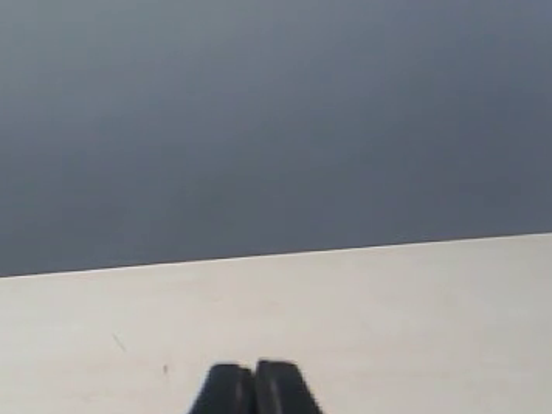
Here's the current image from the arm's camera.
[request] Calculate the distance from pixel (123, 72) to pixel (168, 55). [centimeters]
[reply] roughly 5.5 centimeters
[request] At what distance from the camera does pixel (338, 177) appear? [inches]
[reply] I'd say 37.4 inches.
